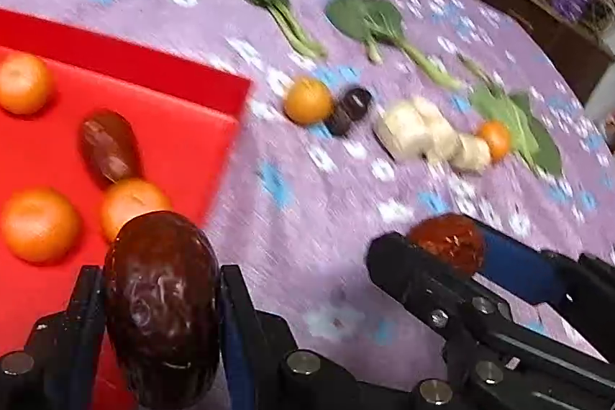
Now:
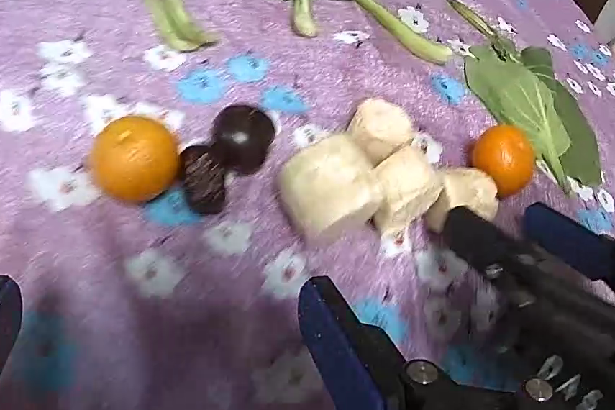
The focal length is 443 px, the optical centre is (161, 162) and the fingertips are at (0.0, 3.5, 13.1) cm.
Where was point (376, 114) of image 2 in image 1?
[421, 102]
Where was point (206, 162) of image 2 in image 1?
[341, 111]
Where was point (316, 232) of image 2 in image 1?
[400, 147]
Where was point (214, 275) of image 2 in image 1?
[351, 165]
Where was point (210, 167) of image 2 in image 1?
[344, 113]
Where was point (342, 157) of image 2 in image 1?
[411, 111]
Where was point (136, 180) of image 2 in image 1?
[313, 110]
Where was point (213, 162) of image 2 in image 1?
[344, 112]
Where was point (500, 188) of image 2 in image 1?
[492, 152]
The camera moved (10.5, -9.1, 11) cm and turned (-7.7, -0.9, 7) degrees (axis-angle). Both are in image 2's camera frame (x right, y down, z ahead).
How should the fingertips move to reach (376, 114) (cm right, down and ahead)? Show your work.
In image 1: (421, 102)
Lens distortion: too large to triangulate
Estimated depth ≈ 18.2 cm
Right of the camera ≈ 9.7 cm
Down from the camera ≈ -2.2 cm
From the fingertips = (right, down, depth) − fingertips = (9.7, -2.2, 18.2) − (0.0, 3.5, 13.1) = (9.7, -5.7, 5.1) cm
Is that point where the fingertips would close? no
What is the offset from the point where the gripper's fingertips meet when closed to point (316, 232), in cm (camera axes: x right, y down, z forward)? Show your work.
In image 1: (400, 147)
Lens distortion: too large to triangulate
Estimated depth ≈ 14.9 cm
Right of the camera ≈ 5.5 cm
Down from the camera ≈ 2.5 cm
From the fingertips = (right, down, depth) − fingertips = (5.5, 2.5, 14.9) − (0.0, 3.5, 13.1) = (5.5, -1.0, 1.8) cm
Is that point where the fingertips would close? no
